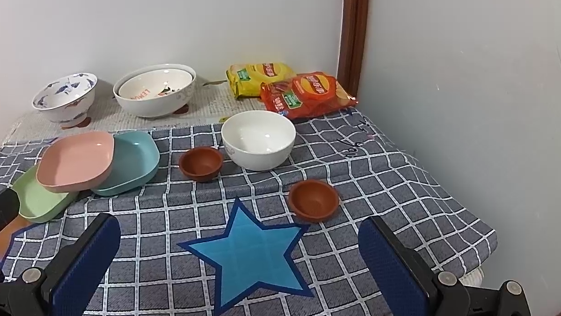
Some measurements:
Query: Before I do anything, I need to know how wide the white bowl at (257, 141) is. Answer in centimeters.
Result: Roughly 12.0cm
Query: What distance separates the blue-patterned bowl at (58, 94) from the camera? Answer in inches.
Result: Roughly 25.0in
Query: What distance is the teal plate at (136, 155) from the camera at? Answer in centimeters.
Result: Roughly 50.3cm
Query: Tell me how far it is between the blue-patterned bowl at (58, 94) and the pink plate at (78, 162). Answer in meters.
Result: Roughly 0.321m
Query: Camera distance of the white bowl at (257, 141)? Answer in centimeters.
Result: Roughly 50.3cm
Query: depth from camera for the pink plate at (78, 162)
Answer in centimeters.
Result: Roughly 44.3cm
